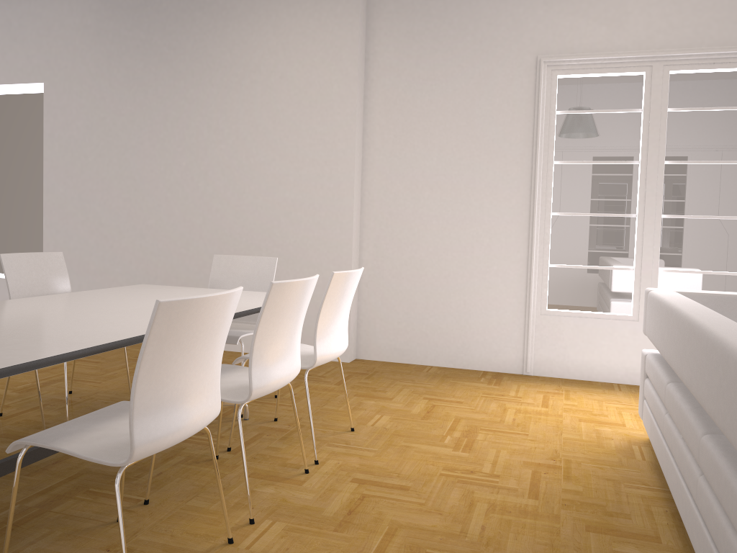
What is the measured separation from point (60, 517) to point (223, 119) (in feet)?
12.8

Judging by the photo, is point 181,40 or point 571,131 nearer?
point 571,131

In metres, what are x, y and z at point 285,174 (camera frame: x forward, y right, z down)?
(5.49, -0.72, -0.76)

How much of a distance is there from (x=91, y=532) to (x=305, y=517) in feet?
2.57

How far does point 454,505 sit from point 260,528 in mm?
806

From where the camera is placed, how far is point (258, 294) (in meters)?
3.80

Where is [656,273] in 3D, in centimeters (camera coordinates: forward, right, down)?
(482, 218, 8)

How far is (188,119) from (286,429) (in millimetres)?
3318

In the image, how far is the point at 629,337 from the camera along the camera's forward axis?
4896 millimetres

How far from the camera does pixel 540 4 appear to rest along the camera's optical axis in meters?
4.99

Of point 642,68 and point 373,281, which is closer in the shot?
point 642,68

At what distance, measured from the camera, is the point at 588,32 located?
4.89 metres

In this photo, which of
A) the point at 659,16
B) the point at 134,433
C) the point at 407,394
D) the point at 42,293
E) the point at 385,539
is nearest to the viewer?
the point at 134,433

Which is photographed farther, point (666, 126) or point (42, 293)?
point (666, 126)

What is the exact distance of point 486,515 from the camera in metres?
2.56

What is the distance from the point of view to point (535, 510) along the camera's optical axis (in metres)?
2.63

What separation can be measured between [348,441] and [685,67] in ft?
12.0

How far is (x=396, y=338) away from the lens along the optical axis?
5.45m

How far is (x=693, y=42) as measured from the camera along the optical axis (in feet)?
15.4

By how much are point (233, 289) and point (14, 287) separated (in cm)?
228

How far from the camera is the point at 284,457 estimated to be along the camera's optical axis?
3141 millimetres

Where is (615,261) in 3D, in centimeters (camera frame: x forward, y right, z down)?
(495, 191, -1)

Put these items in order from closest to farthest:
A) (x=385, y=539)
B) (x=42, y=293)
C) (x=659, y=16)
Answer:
(x=385, y=539) → (x=42, y=293) → (x=659, y=16)
